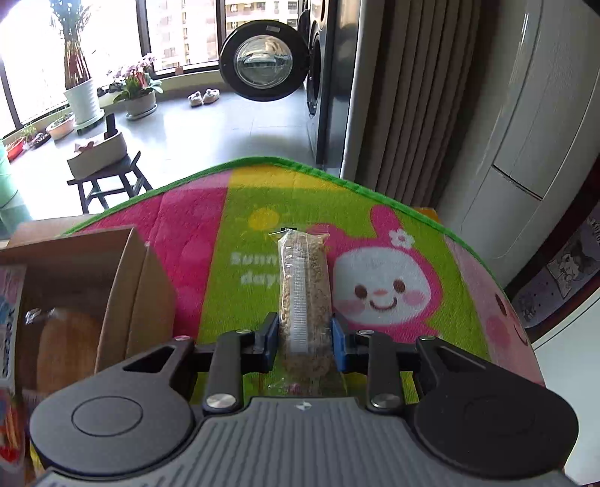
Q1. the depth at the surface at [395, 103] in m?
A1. Approximately 0.566 metres.

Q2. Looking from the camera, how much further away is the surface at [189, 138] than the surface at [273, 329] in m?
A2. Approximately 1.341 metres.

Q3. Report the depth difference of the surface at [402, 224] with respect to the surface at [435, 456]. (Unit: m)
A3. Approximately 0.185 metres.

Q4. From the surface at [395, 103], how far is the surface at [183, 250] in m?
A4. Approximately 0.591 metres.

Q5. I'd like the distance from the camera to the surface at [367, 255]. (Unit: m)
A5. Approximately 0.198 metres.

